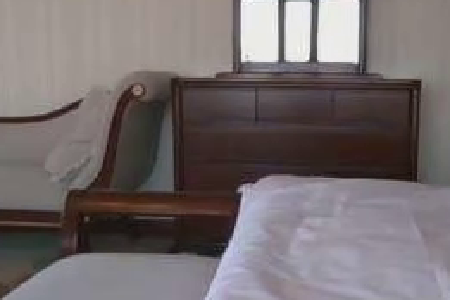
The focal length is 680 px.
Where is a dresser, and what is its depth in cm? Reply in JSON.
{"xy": [245, 128], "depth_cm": 315.8}
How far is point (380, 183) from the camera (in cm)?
159.2
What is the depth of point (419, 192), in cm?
150.5
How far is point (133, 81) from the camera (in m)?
2.92
